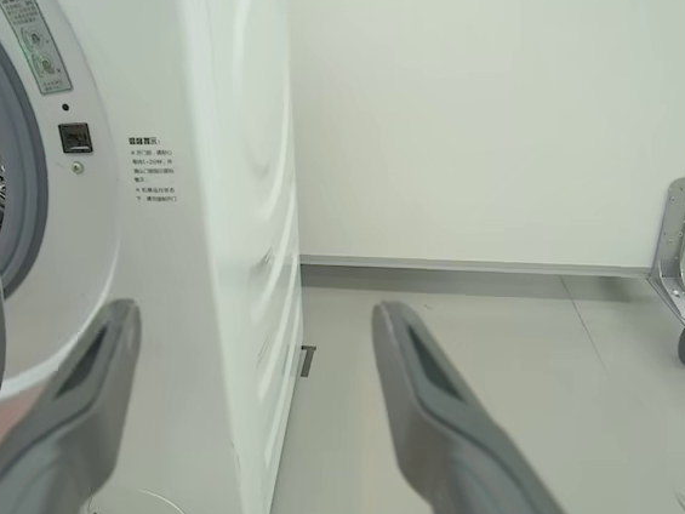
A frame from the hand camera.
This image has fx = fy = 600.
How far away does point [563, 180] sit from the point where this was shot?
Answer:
967mm
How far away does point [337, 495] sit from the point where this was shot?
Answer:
688mm
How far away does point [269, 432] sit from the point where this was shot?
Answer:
633mm
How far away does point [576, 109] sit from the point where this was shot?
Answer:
917mm
